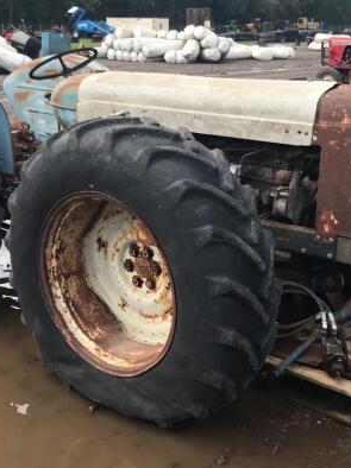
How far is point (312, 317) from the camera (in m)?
3.586
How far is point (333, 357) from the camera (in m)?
3.268
